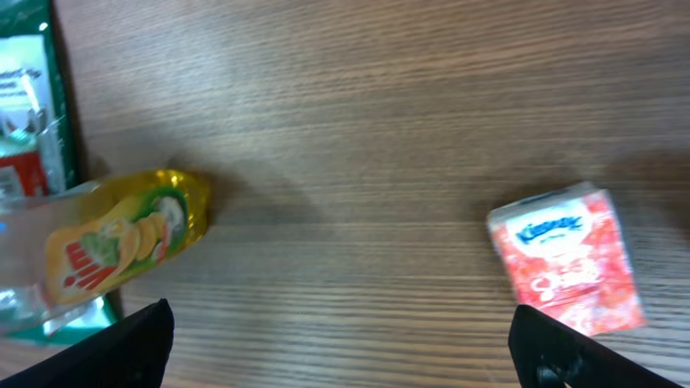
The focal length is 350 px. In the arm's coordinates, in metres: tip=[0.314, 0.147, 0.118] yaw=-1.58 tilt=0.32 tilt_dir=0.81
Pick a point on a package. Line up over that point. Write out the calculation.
Package: pixel (556, 236)
Where the gripper would land: (392, 206)
Error right in the image ≈ 0.085 m
Error up in the image ≈ -0.003 m
Image right, in the arm's axes = (cos(yaw), sin(yaw)) = (cos(-1.58), sin(-1.58)) = (-0.009, -1.000)
Image up, in the arm's axes = (-sin(yaw), cos(yaw)) = (1.000, -0.009)
Move = error right × image right + error up × image up = 0.085 × (-0.009, -1.000) + (-0.003) × (1.000, -0.009) = (-0.004, -0.085) m
New position = tip + move = (0.314, 0.147) + (-0.004, -0.085) = (0.310, 0.062) m
Distance to move = √((-0.004)² + (-0.085)²) = 0.085 m
Lined up before the move (within 0.02 m)? 0.085 ≥ 0.02, so no
